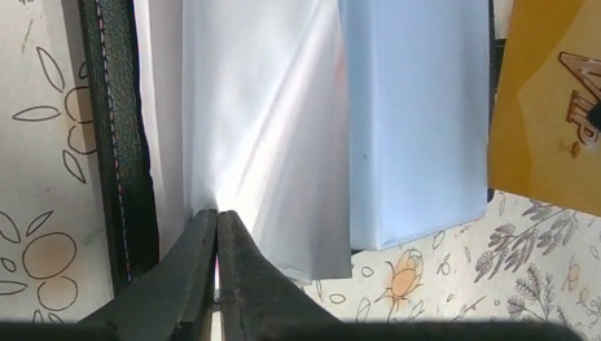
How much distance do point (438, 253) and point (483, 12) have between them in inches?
3.59

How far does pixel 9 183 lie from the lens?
11.8 centimetres

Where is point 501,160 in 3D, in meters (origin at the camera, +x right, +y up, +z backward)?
(0.069, 0.004, -0.205)

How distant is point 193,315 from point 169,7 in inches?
3.04

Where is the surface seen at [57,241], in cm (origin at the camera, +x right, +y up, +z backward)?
(-5.8, -1.7, -12.7)

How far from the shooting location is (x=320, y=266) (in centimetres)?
16.3

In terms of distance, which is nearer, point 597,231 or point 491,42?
point 491,42

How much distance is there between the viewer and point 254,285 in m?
0.093

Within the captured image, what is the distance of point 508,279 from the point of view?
0.263 metres

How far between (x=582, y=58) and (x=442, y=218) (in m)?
0.066

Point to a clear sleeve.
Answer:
[255, 94]

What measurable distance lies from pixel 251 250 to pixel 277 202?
0.040 meters

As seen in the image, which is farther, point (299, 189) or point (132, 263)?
point (299, 189)

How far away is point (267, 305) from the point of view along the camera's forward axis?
8.5 cm

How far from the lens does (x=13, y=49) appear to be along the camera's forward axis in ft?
0.375

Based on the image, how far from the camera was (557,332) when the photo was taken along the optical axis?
0.037 m

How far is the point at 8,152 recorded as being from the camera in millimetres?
116

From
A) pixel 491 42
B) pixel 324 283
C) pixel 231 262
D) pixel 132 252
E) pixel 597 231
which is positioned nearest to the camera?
pixel 231 262
